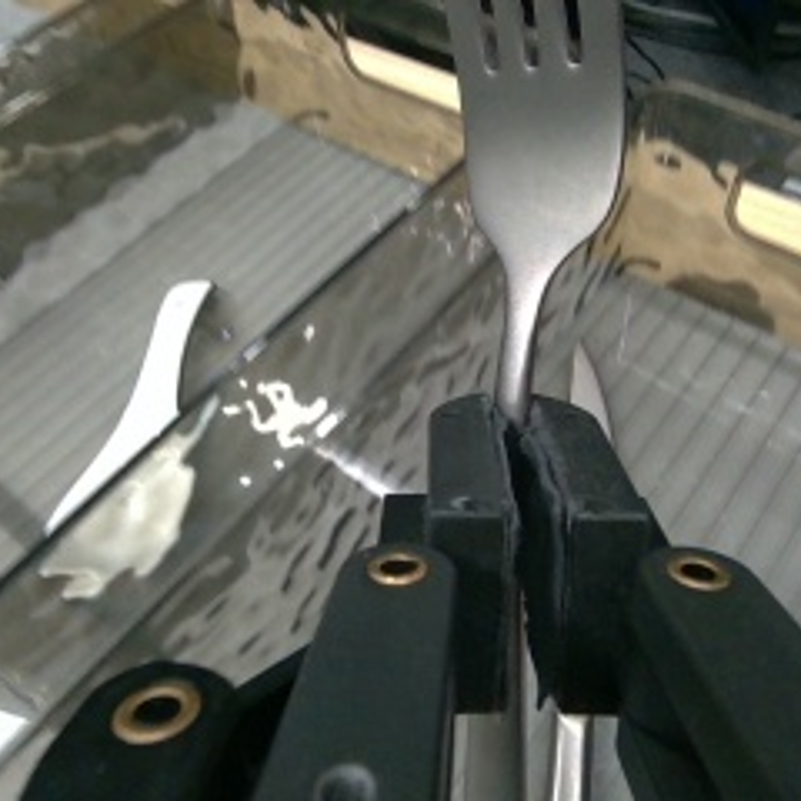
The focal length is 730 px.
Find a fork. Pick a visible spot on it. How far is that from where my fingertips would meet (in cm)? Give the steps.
Where the fingertips would meet: pixel (490, 443), depth ≈ 11.2 cm
Fork: pixel (539, 65), depth ≈ 10.3 cm
Ahead = object depth - fingertip depth = 10.3 - 11.2 = -0.9 cm
Right of the fingertips ≈ 0.6 cm
Down from the fingertips ≈ -5.4 cm
Straight-line distance = √(ahead² + right² + down²) = √((-0.9)² + 0.6² + (-5.4)²) = 5.5 cm
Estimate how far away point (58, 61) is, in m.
0.284
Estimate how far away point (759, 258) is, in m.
0.246
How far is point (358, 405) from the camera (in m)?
0.173
